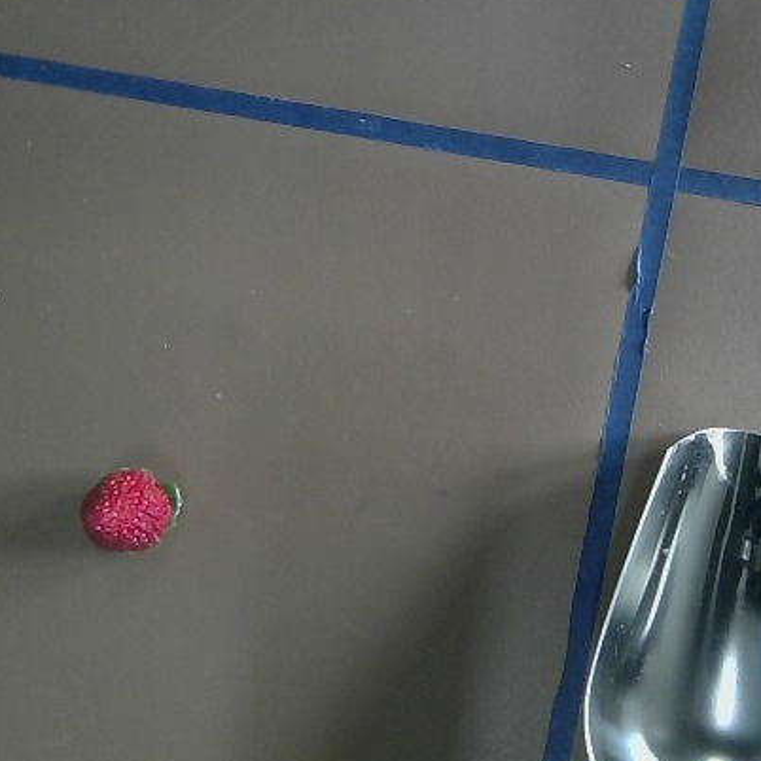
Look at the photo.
### Depth of the strawberry from the viewer?
Around 32.5 centimetres.

### How wide is the strawberry, for grasping purposes?
Around 3.8 centimetres.

### From where this photo was taken, how far away is the metal scoop?
Around 31.1 centimetres.

